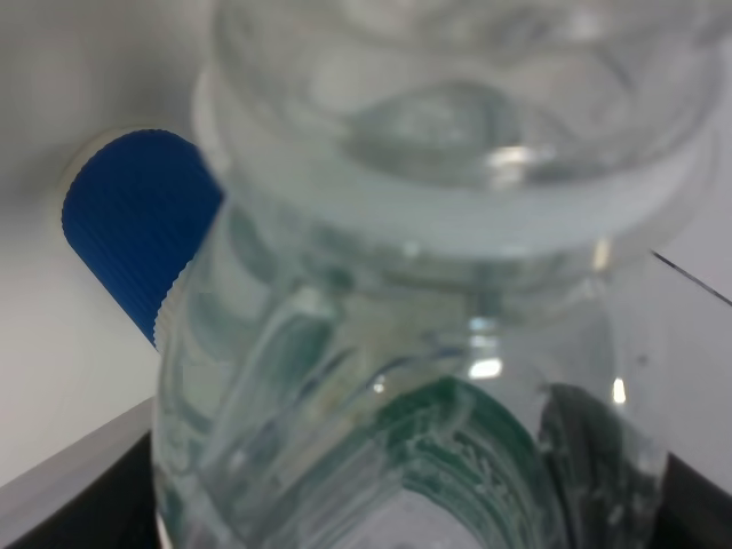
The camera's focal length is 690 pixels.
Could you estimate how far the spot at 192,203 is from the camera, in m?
0.245 metres.
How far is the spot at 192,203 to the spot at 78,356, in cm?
12.3 centimetres.
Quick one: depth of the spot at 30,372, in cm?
30.2 centimetres.
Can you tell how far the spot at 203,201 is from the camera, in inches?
9.7 inches.
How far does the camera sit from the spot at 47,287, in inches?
11.0 inches.
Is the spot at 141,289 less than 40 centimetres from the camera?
Yes.
